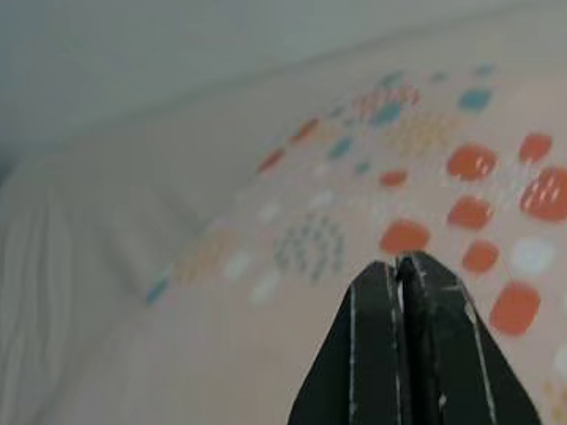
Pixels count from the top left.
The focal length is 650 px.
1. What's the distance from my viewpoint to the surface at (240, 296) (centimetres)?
41.4
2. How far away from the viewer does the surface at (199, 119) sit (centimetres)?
84.2
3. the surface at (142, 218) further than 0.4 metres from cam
Yep
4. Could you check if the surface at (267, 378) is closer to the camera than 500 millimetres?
Yep
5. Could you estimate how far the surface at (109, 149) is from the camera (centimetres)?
84.9
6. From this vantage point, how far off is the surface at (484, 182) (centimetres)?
41.2
